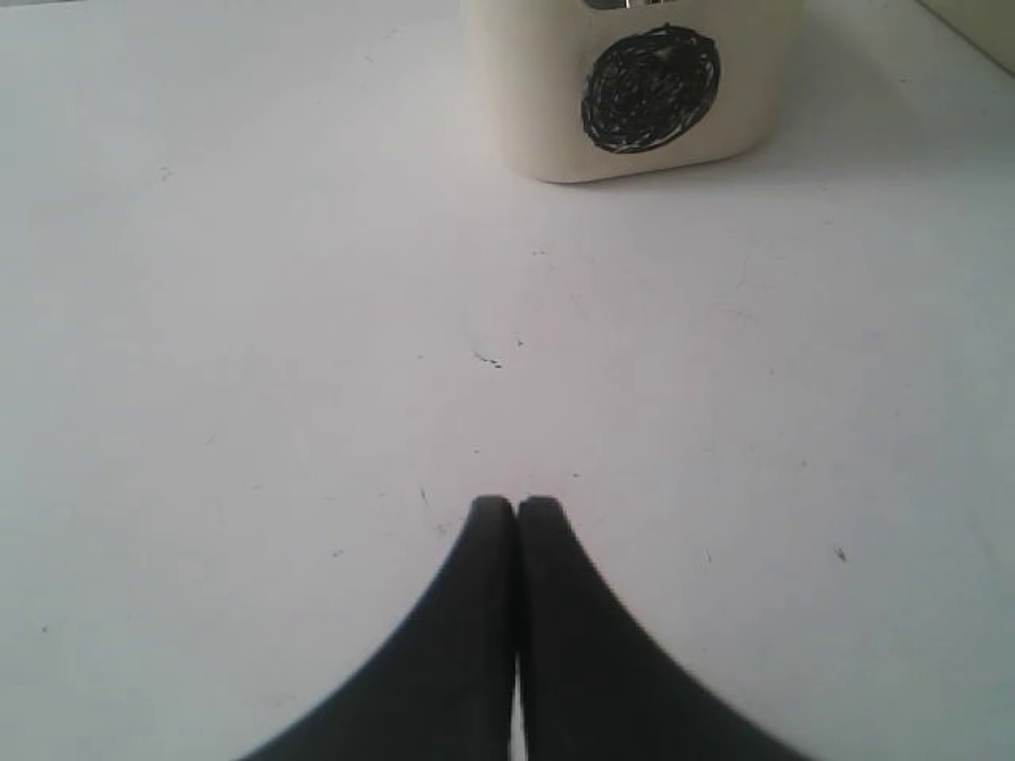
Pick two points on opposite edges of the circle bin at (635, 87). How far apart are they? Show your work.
Actual size ~ 14.2 cm
Opposite edges: (481, 91), (777, 91)
Size in pixels = 777 - 481 = 296 px
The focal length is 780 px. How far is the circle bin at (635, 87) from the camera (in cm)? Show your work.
Depth = focal length * actual size / size in pixels = 780 * 14.2 / 296 = 37.4 cm
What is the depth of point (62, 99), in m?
0.540
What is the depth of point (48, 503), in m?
0.279
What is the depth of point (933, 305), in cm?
32.3
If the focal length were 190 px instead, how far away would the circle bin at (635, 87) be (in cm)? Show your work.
Depth = focal length * actual size / size in pixels = 190 * 14.2 / 296 = 9.1 cm
